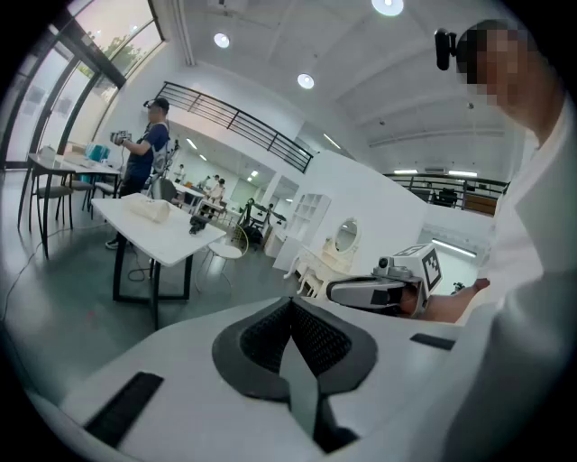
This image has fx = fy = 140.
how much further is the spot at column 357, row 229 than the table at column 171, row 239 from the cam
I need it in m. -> 1.58
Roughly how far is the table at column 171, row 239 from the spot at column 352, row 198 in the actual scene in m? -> 2.82
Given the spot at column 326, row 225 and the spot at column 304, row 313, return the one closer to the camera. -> spot at column 304, row 313
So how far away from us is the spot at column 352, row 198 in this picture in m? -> 2.57
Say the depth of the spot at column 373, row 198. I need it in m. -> 2.17
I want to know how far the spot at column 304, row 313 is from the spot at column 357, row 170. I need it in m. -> 3.35
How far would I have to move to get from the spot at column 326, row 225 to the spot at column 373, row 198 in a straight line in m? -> 1.12
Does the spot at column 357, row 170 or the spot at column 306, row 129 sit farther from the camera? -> spot at column 306, row 129
